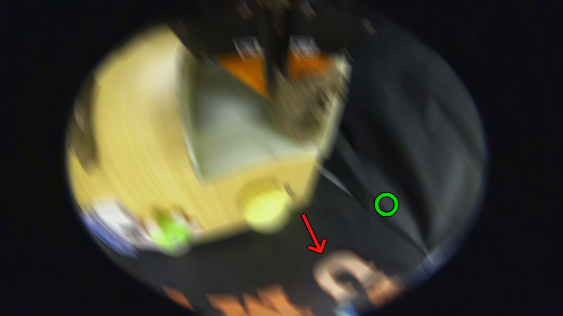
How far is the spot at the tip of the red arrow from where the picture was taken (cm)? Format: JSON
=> {"result_cm": 50.7}
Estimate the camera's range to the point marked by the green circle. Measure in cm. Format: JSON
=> {"result_cm": 59.1}
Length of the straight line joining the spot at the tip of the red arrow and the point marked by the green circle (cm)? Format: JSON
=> {"result_cm": 46.7}
